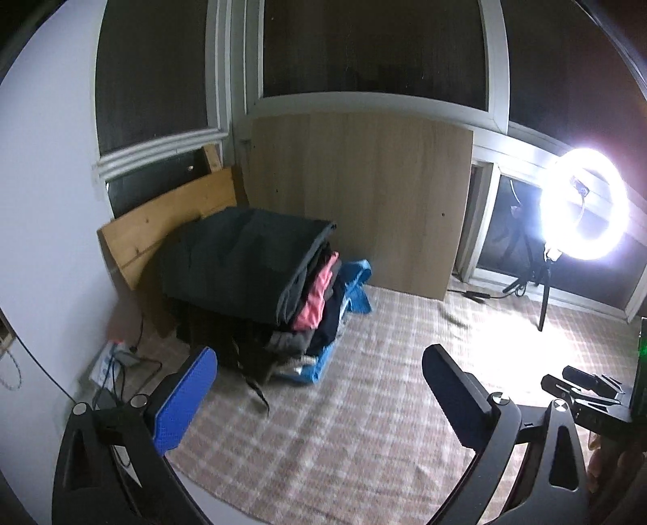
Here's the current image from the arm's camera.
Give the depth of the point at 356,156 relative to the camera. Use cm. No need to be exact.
54 centimeters

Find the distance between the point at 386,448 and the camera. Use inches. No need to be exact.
12 inches

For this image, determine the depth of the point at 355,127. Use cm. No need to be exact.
51 centimeters

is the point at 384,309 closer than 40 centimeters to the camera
No

